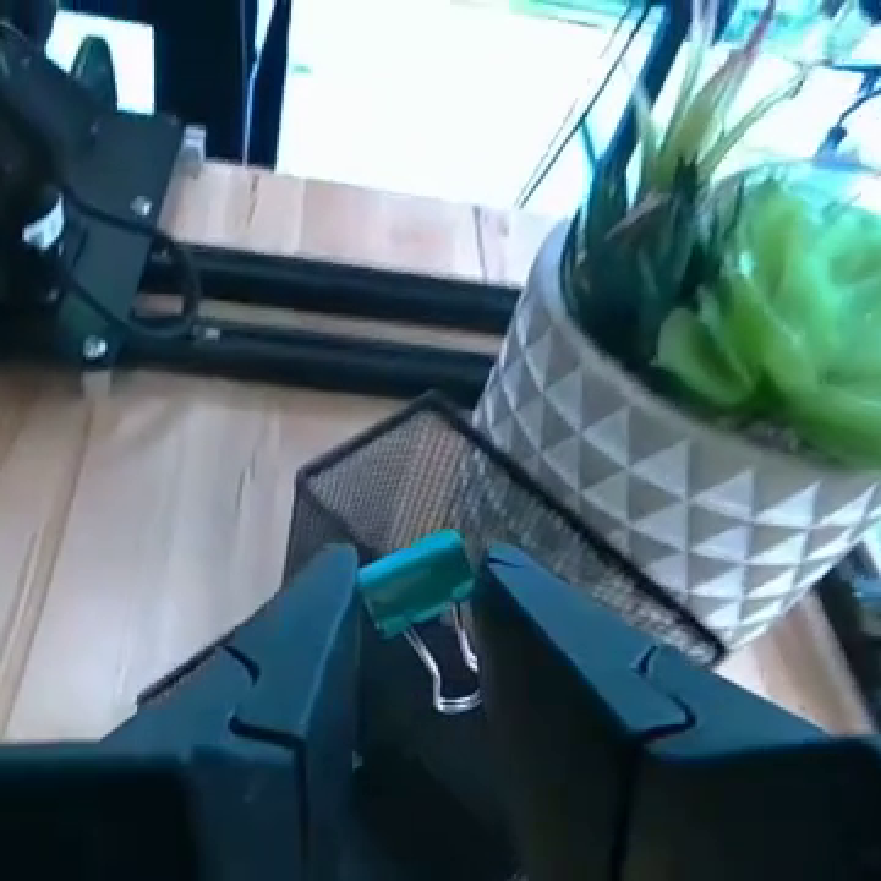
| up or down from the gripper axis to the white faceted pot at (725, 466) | down |
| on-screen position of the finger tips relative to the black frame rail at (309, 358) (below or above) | below |
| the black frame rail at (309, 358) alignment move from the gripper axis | left by 2.9 centimeters and down by 3.4 centimeters |
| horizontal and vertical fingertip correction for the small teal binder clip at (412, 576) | left by 0.2 centimeters and up by 0.1 centimeters |
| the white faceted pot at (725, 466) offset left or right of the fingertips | right by 8.4 centimeters |
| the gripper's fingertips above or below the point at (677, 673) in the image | above |
